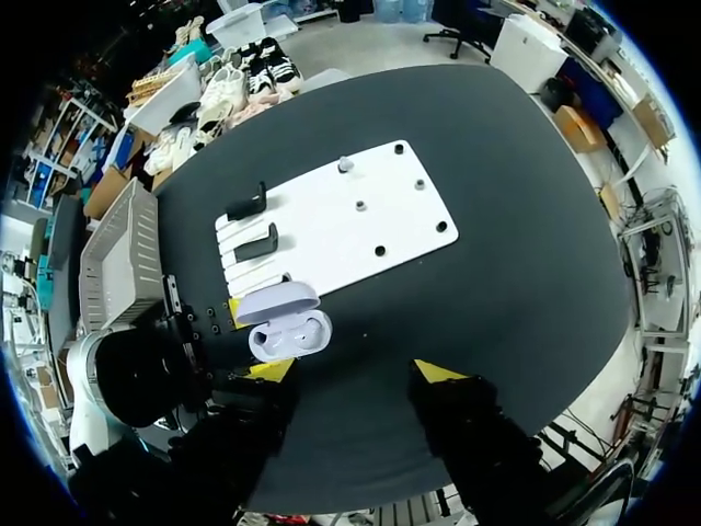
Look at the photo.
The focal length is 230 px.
Distance of the open case located at column 287, row 327 from the lens? Give it in centimeters. Digits only. -> 12.3
Distance of point column 432, row 284 from camera < 50 cm? Write 1 for yes and 0 for no. -> 1
Where along the depth axis is point column 355, row 319, counting from the camera? Give it in centimeters. Digits only. -> 26.7
How far are the open case located at column 287, row 327 and point column 508, row 343 from each other? Give it in centimeters. Digits only. -> 27.6
